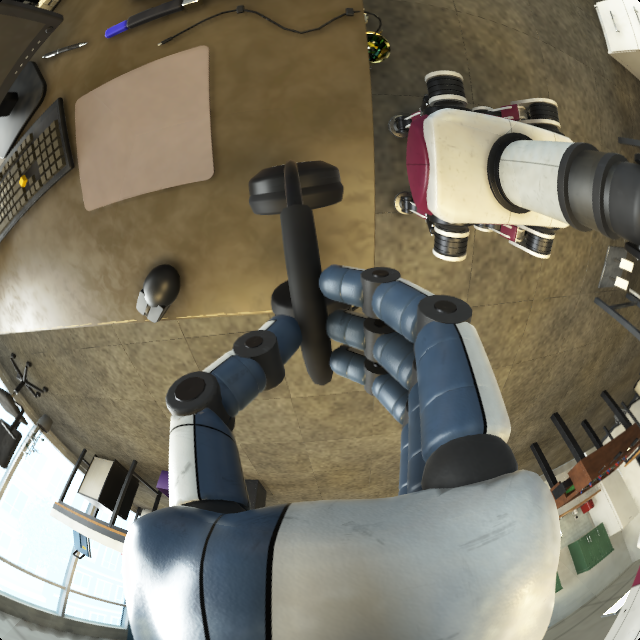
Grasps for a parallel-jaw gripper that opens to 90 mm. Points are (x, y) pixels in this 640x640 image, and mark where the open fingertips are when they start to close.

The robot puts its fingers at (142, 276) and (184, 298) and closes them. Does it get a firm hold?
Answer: Yes

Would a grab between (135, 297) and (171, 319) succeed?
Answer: Yes

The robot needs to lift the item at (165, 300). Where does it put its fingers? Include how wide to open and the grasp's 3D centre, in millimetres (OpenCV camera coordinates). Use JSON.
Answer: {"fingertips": [[141, 279], [179, 306]], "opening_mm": 80, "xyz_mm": [-257, -44, 384]}

